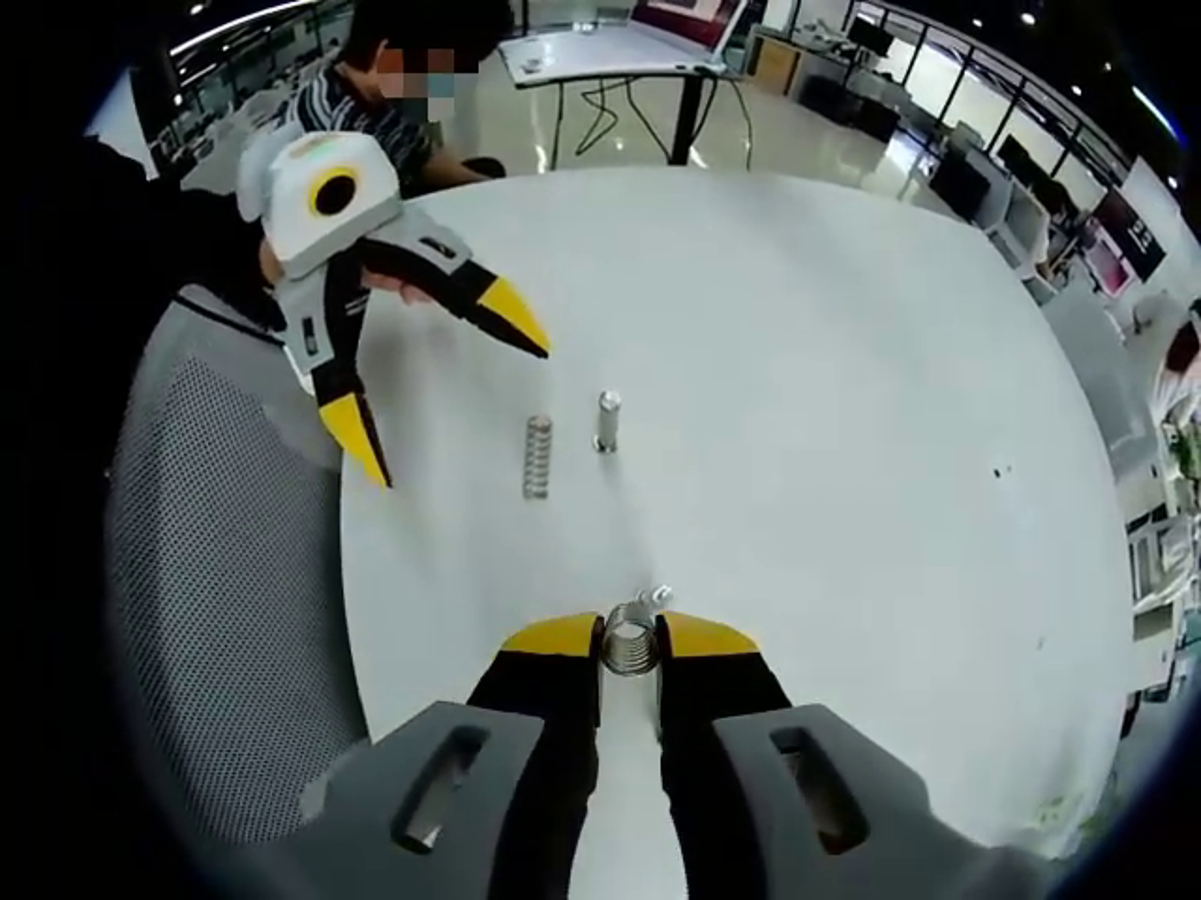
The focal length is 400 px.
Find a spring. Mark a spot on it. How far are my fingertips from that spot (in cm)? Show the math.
Where the fingertips would meet: pixel (627, 622), depth: about 12.5 cm
Spring: pixel (535, 473), depth: about 24.6 cm
Ahead = object depth - fingertip depth = 24.6 - 12.5 = 12.1 cm
Right of the fingertips: about -5.4 cm
Down from the fingertips: about -4.2 cm
Distance = sqrt(ahead^2 + right^2 + down^2) = sqrt(12.1^2 + (-5.4)^2 + (-4.2)^2) = 13.9 cm
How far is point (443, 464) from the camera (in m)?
0.248
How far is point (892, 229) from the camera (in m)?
0.441
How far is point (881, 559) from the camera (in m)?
0.234
